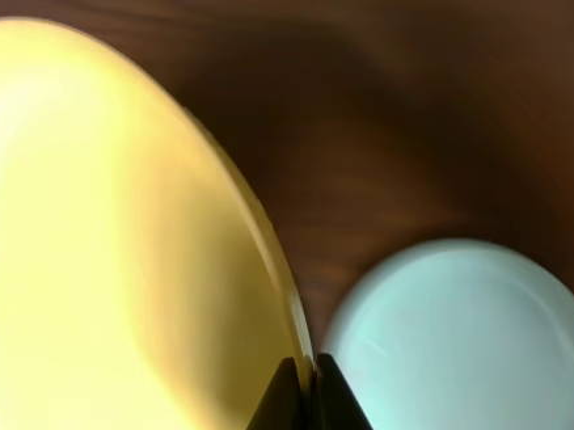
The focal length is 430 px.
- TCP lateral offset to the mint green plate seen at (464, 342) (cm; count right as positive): +11.5
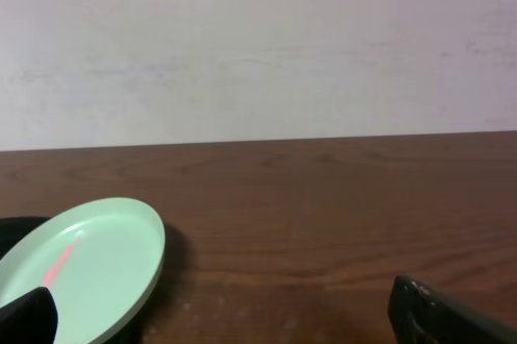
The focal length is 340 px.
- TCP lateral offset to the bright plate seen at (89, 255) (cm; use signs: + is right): -13.2
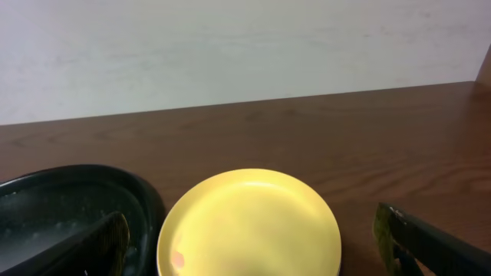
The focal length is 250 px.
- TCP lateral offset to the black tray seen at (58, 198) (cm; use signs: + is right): -27.4
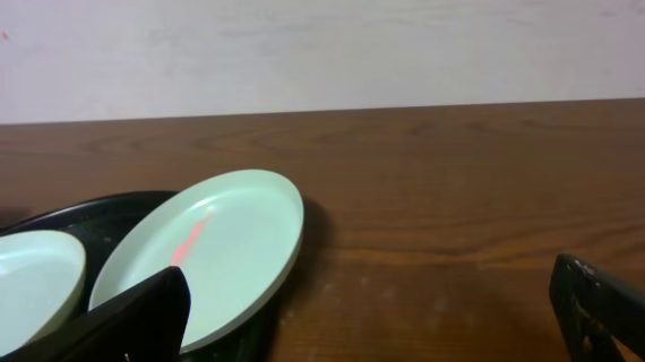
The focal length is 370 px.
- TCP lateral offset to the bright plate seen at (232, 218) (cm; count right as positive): -12.7
